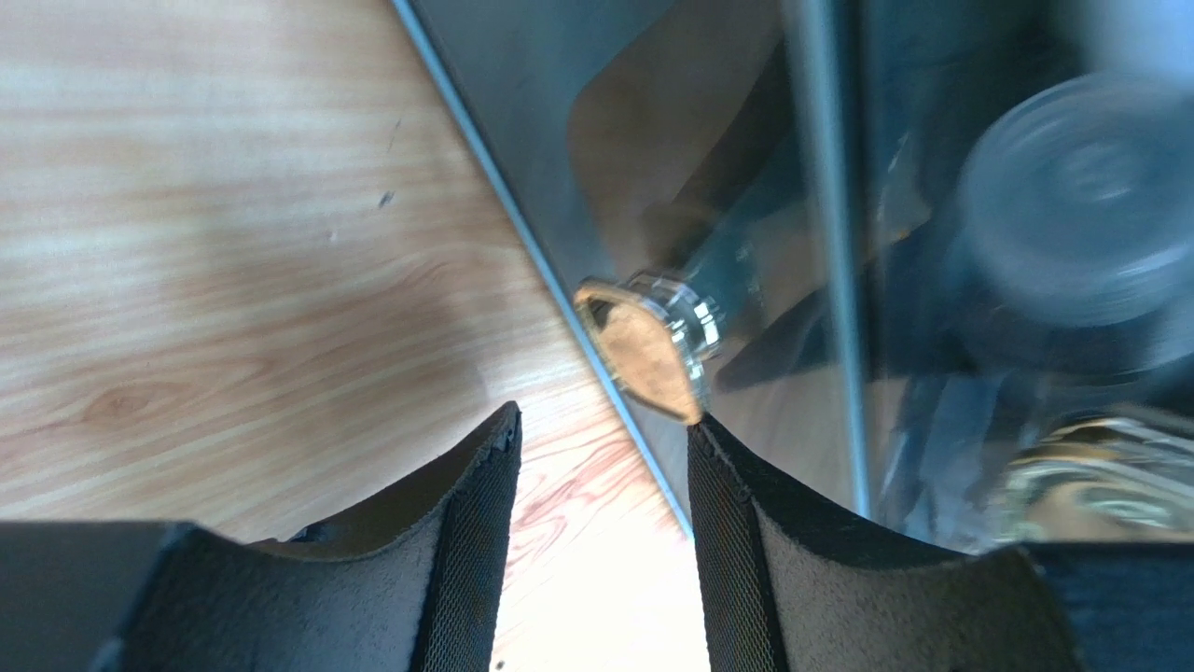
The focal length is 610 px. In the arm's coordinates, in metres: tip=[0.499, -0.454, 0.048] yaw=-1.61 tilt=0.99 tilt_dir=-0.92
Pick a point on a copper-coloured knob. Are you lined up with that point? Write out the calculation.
Copper-coloured knob: at (647, 350)
Going straight down, the gripper lands at: (526, 390)
Offset right in the image ≈ -0.014 m (measured in the arm's xy plane; from this camera angle, the point appears right of the landing spot)
Offset up in the image ≈ 0.026 m
Image right, in the arm's axes = (cos(yaw), sin(yaw)) = (cos(-1.61), sin(-1.61)) = (-0.039, -0.999)
Image up, in the arm's axes = (-sin(yaw), cos(yaw)) = (0.999, -0.039)
Move = offset right × image right + offset up × image up = -0.014 × (-0.039, -0.999) + 0.026 × (0.999, -0.039) = (0.027, 0.013) m
New position = tip + move = (0.499, -0.454) + (0.027, 0.013) = (0.526, -0.441) m
Distance to move = √(0.027² + 0.013²) = 0.030 m
Lined up (within 0.02 m)? 0.030 ≥ 0.02, so no
